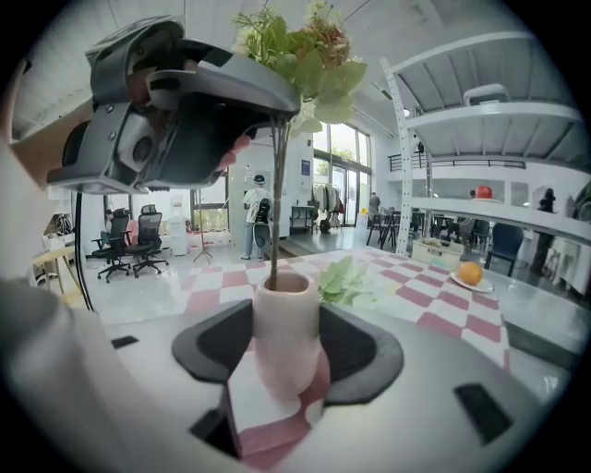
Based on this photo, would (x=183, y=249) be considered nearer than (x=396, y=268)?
No

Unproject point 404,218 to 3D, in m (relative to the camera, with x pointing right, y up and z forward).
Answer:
(0.588, 0.089, 0.597)

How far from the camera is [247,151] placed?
2.957m

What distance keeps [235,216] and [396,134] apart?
23.284ft

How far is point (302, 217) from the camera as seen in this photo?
3750 mm

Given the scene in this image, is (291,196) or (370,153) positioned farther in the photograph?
(370,153)

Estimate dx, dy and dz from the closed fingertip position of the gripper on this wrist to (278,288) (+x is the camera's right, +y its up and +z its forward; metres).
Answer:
(-0.002, 0.008, 0.007)

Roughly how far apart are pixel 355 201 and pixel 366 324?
5536 millimetres

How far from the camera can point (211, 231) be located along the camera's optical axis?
10.302 feet

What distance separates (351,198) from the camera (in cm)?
475.9

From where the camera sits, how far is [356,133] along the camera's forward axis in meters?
4.382

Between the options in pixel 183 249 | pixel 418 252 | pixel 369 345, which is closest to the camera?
pixel 369 345

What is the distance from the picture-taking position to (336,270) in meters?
0.211

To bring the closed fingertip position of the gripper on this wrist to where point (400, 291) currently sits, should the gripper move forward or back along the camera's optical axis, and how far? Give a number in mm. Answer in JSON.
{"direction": "forward", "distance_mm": 161}

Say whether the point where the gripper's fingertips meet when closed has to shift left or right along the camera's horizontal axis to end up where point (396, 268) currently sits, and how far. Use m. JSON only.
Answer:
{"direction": "right", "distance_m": 0.371}

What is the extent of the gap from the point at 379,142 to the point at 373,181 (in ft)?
5.884

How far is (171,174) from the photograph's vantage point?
8.7cm

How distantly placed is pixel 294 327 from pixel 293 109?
162mm

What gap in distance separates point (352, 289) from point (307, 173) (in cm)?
400.9

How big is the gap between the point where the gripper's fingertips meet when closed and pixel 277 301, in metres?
0.017

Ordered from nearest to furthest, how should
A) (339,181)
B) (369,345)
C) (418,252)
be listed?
(369,345) < (418,252) < (339,181)

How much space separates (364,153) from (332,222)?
3.418 meters

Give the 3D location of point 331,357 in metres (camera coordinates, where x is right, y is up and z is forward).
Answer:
(0.031, -0.089, 0.080)

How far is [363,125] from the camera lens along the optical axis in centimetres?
422.1

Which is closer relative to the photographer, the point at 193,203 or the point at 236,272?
the point at 236,272

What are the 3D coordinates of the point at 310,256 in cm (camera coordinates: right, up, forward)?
(8.1, -7.9, 53.0)

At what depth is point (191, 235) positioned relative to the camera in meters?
2.871
